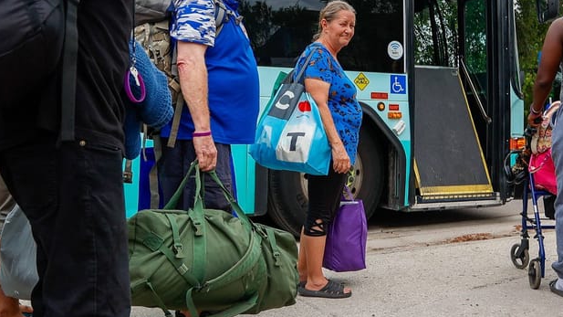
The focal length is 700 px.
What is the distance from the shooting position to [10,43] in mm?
1667

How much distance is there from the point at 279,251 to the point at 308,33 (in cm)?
386

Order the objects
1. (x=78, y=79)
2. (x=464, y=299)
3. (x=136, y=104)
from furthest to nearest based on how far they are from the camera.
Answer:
(x=464, y=299) > (x=136, y=104) > (x=78, y=79)

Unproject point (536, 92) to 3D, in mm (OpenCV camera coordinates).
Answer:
(1652, -426, 4456)

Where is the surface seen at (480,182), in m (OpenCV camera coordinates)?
(2.16, 0.25, 7.56)

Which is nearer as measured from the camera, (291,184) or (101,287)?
(101,287)

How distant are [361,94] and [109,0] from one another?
5.01 m

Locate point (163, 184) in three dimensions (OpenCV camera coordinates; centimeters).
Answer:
(-55, 12, 335)

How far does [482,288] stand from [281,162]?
159cm

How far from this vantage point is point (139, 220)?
9.32 feet

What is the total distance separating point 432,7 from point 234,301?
18.1ft

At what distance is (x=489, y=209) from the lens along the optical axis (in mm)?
9060

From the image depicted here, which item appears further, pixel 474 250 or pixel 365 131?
pixel 365 131

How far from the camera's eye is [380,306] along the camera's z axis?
4.02 metres

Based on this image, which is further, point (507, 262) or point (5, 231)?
point (507, 262)

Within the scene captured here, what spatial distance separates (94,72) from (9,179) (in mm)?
399

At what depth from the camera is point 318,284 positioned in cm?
427

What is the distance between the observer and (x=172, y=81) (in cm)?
333

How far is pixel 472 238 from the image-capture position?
6.51m

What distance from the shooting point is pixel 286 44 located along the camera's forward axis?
650 centimetres

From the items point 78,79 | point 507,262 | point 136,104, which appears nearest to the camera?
point 78,79

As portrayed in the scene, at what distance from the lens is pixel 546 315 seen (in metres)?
3.79

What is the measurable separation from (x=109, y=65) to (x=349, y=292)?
8.67 feet
